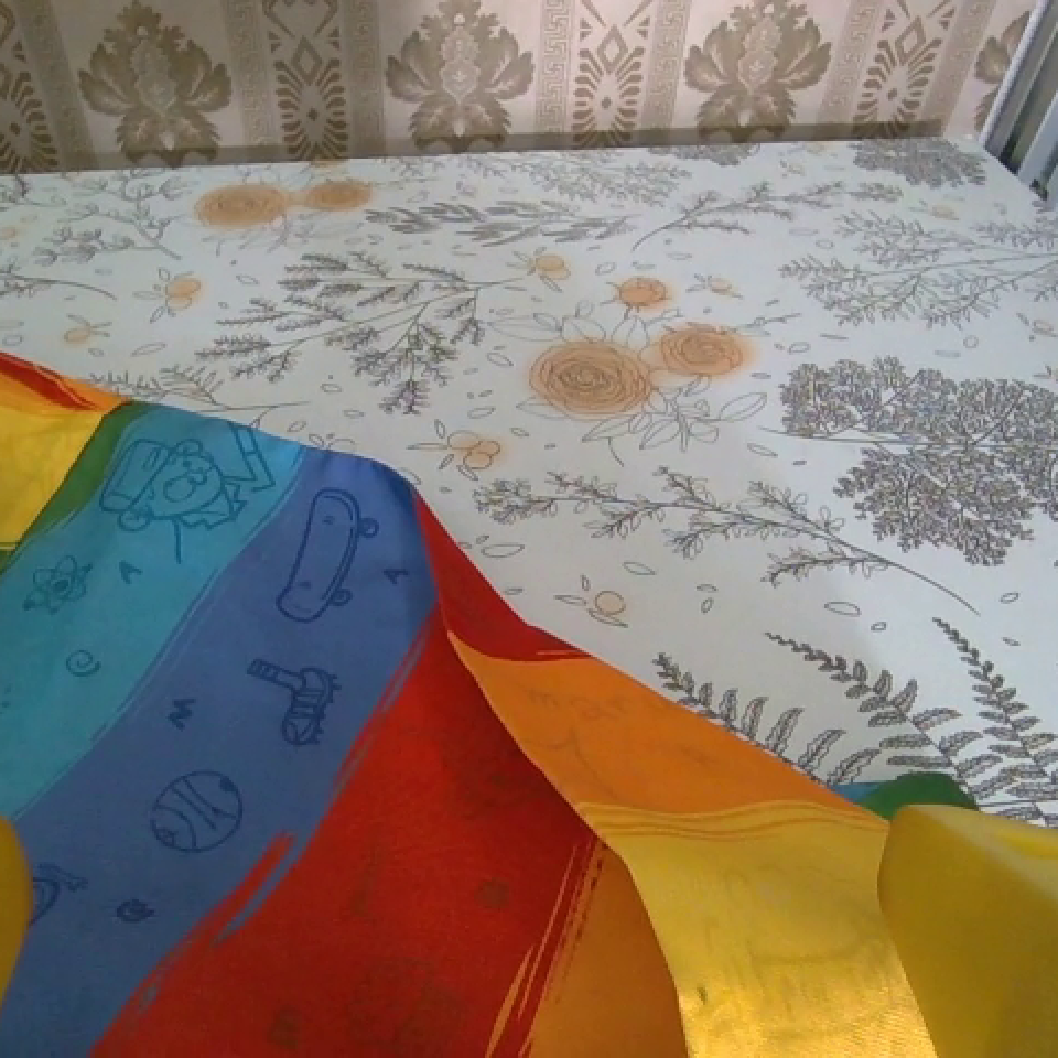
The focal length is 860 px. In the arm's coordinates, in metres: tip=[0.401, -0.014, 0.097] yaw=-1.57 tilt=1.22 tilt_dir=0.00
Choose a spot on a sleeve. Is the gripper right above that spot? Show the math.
Sleeve: pixel (494, 761)
Where the gripper would land: (462, 1039)
Offset right in the image ~ 0.009 m
Offset up in the image ~ 0.055 m
Image right, in the arm's axes = (cos(yaw), sin(yaw)) = (cos(-1.57), sin(-1.57)) = (0.001, -1.000)
Image up, in the arm's axes = (-sin(yaw), cos(yaw)) = (1.000, 0.001)
Move = offset right * image right + offset up * image up = 0.009 * (0.001, -1.000) + 0.055 * (1.000, 0.001) = (0.055, -0.009) m
Goal = tip + move = (0.401, -0.014) + (0.055, -0.009) = (0.456, -0.023) m
Distance to move = sqrt(0.055**2 + (-0.009)**2) = 0.056 m
Lined up (within 0.02 m)? 0.056 >= 0.02, so no
